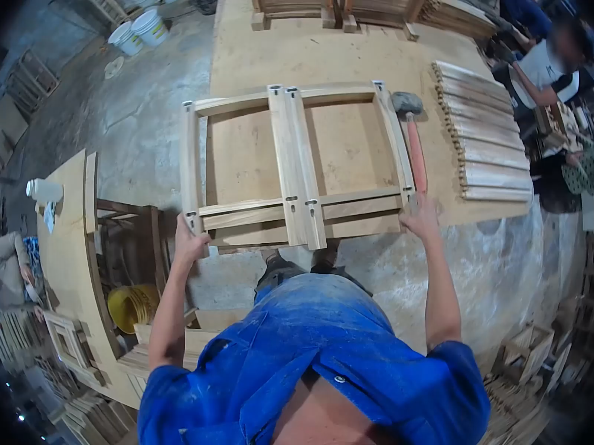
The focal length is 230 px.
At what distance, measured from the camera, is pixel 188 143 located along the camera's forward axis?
1.767ft

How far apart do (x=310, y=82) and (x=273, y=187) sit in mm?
357

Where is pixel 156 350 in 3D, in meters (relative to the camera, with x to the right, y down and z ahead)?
(-0.280, 0.259, 0.339)

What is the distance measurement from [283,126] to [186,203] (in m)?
0.322

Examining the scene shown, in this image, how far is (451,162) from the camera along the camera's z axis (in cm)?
58.8

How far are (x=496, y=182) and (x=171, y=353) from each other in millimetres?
1016

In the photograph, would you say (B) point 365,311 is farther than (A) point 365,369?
Yes

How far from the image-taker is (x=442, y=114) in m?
0.589

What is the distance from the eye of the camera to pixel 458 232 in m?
1.367

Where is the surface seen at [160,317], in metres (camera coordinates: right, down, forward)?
(-0.286, 0.201, 0.388)

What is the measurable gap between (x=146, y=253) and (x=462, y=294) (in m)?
2.387

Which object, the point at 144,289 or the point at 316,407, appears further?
the point at 144,289

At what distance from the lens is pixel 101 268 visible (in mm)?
1225

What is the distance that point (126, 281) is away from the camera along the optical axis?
4.478ft

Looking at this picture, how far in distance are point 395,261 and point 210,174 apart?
123.5 cm

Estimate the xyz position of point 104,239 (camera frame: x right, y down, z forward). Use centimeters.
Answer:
(-151.8, 14.6, 132.8)

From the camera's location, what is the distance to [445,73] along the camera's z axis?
0.558 metres

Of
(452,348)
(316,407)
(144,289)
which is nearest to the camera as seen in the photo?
(316,407)

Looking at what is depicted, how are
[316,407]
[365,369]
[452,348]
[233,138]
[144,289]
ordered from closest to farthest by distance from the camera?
[316,407], [365,369], [452,348], [233,138], [144,289]

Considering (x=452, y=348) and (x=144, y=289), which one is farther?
(x=144, y=289)

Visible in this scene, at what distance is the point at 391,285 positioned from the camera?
4.500ft

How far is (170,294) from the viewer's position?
0.417 meters

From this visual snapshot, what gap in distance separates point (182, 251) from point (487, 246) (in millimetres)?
1965
